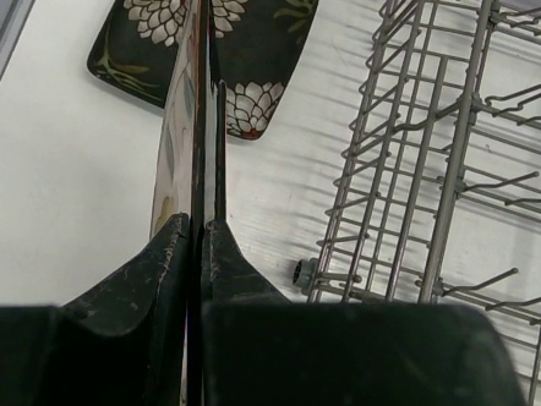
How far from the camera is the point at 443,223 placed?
254 mm

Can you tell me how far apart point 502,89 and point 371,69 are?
0.144 meters

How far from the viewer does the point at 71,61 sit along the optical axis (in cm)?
46.8

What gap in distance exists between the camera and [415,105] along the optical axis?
505 millimetres

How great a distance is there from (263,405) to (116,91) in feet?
1.590

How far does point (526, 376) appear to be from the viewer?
19.66 inches

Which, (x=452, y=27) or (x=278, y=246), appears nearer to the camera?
(x=278, y=246)

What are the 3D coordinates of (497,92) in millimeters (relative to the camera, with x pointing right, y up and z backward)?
(241, 119, -533)

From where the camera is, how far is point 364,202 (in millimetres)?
490

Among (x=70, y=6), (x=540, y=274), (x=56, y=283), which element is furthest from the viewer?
(x=540, y=274)

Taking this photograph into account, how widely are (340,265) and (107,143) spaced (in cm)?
25.9

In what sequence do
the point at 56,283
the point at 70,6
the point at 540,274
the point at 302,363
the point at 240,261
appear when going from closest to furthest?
the point at 302,363
the point at 240,261
the point at 56,283
the point at 70,6
the point at 540,274

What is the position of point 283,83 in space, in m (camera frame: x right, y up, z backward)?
(0.012, 0.120, -0.481)

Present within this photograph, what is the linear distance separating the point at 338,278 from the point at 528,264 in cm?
20.3

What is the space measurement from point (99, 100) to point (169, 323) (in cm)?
43.1

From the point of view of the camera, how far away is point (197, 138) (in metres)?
0.155

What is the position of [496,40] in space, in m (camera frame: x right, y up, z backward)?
(0.245, 0.178, -0.542)

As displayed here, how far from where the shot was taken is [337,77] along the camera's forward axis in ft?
1.687

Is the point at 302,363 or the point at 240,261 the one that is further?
the point at 240,261

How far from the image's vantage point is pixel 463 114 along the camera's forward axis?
0.891 feet

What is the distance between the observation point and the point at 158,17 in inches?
18.87

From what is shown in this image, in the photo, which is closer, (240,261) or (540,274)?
(240,261)

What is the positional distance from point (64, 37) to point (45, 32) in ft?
0.066
